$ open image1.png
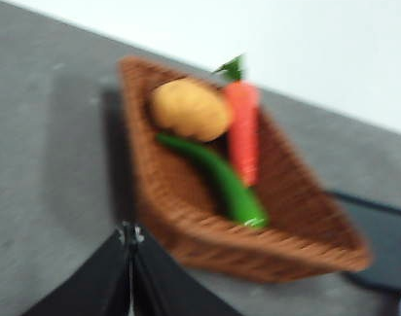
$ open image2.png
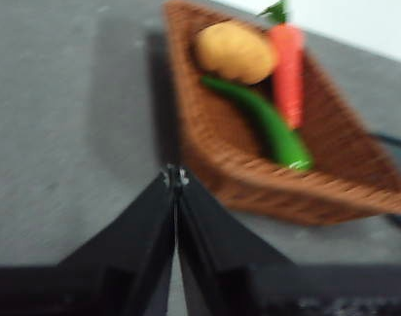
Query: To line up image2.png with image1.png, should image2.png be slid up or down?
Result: down
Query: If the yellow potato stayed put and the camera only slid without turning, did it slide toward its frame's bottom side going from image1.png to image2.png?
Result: yes
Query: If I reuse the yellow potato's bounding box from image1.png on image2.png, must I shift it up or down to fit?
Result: up
